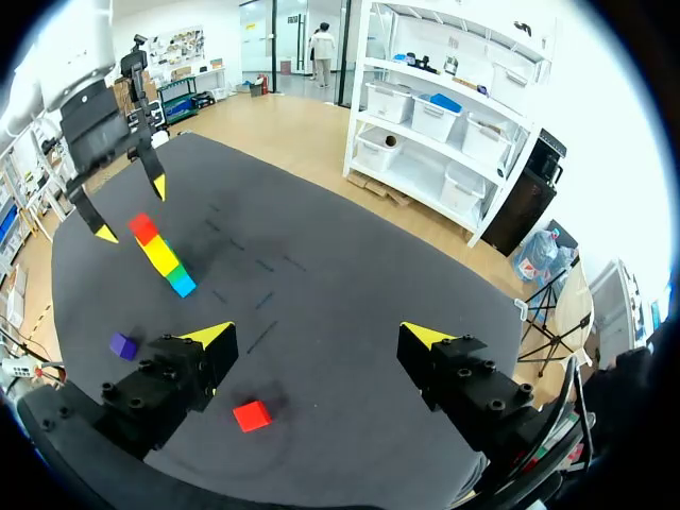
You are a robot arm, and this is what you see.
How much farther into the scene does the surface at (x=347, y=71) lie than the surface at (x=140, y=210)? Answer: Seen from the camera, the surface at (x=347, y=71) lies further off than the surface at (x=140, y=210) by about 2.07 m.
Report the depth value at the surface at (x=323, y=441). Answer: Measured from the camera, the surface at (x=323, y=441) is 0.19 m away.
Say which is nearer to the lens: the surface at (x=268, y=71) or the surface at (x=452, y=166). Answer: Between the surface at (x=452, y=166) and the surface at (x=268, y=71), the nearer to the camera turns out to be the surface at (x=452, y=166).
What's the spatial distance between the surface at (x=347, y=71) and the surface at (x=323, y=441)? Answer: The surface at (x=323, y=441) lies at a distance from the surface at (x=347, y=71) of about 3.58 m.
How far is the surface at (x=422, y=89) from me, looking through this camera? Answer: The distance from the camera to the surface at (x=422, y=89) is 1.23 m.
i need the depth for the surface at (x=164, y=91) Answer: The estimated depth of the surface at (x=164, y=91) from the camera is 2.13 m.
